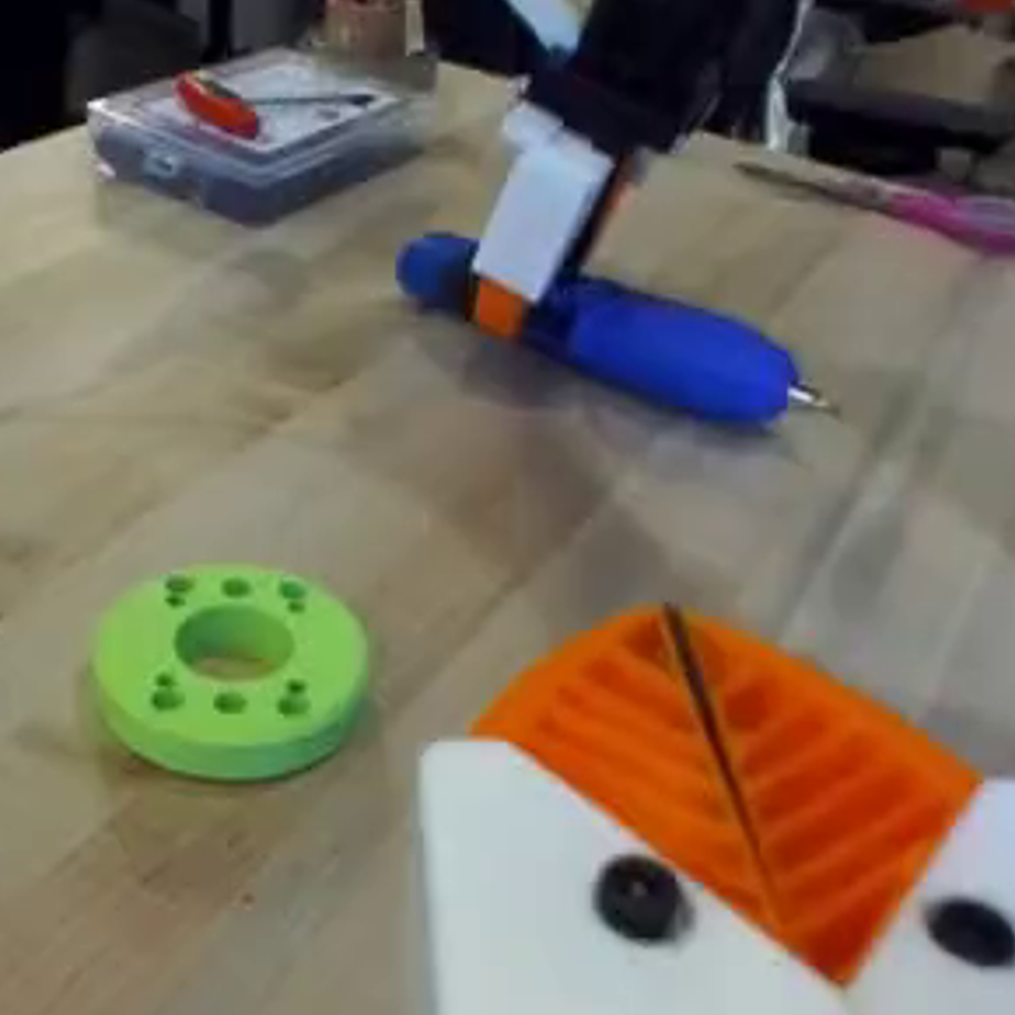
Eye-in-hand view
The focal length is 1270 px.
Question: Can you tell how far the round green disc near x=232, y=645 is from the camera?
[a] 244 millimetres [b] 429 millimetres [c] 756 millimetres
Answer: [b]

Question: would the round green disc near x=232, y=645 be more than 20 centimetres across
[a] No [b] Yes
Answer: [a]

